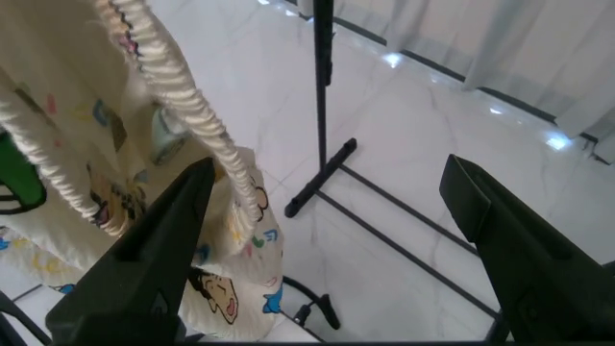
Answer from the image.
[request] What depth does the camera see point (290,166) at, in m? No need to be exact. Leave out the unit.
[reply] 1.21
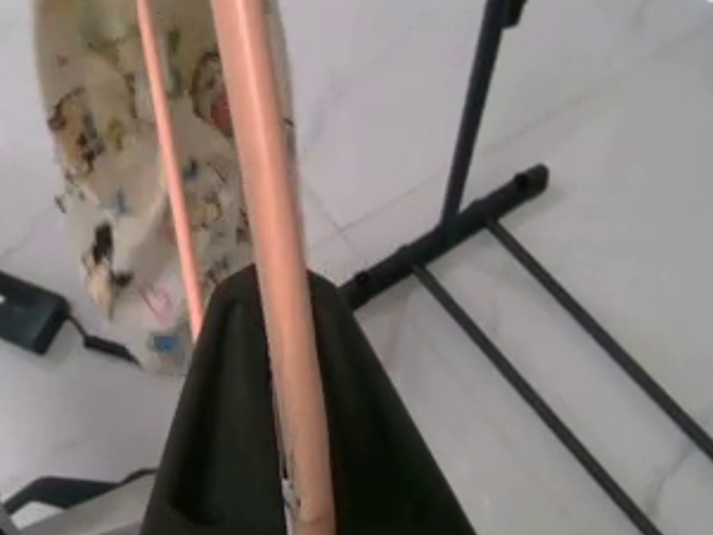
[request] What depth does the camera see point (557,368) at, in m? No need to be exact. Leave out the unit.
[reply] 1.18
